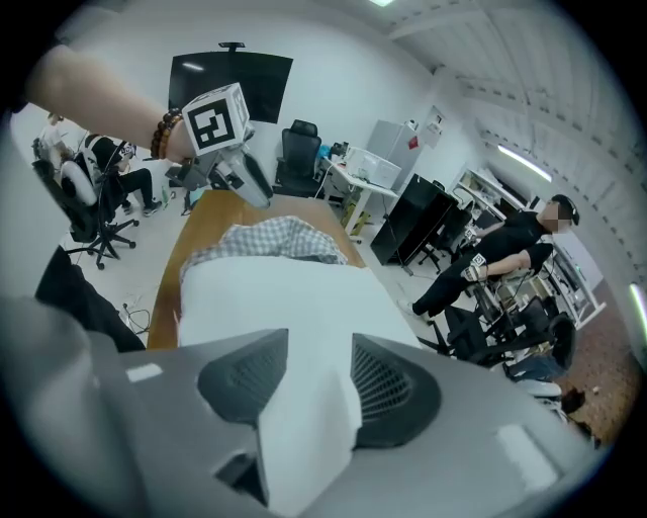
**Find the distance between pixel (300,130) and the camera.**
1.47 metres

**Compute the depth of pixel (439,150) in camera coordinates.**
1.87 metres

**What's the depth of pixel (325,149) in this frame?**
1.63 metres

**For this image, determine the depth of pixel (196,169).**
0.17 metres

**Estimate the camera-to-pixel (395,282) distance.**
1.55 metres

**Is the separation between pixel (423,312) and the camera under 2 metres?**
yep

